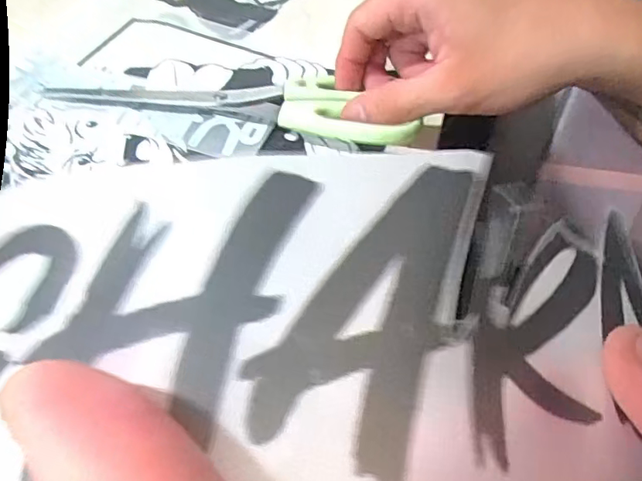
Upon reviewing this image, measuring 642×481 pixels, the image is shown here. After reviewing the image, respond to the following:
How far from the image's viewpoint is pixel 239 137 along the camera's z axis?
11.71 inches

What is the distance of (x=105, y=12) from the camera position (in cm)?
36.2

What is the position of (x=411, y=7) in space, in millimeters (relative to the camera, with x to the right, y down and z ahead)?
(43, -109, 263)

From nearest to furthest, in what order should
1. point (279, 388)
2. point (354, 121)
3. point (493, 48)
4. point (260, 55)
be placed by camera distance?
1. point (279, 388)
2. point (493, 48)
3. point (354, 121)
4. point (260, 55)

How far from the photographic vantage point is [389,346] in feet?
0.242

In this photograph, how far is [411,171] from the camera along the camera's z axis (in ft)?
0.272

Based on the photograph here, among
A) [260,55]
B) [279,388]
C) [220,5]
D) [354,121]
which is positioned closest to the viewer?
[279,388]

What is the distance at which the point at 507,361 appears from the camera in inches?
3.17

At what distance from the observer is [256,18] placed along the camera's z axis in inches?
14.83

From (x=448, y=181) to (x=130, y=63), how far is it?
29.4cm

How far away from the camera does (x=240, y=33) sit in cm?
36.4

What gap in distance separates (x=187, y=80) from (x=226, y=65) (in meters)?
0.025

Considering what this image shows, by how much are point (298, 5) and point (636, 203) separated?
467 millimetres

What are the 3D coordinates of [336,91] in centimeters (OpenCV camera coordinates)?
(0.8, -8.1, 30.6)

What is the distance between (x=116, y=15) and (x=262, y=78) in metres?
0.116

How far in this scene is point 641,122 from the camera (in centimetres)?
28.2

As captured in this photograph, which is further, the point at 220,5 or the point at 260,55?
the point at 220,5

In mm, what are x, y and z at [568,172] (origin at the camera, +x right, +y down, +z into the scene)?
(285, -78, 646)

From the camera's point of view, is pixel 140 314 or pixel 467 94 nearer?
pixel 140 314

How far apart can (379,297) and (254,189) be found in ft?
0.079

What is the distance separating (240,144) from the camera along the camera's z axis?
0.296 m

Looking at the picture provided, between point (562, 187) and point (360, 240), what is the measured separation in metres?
0.649
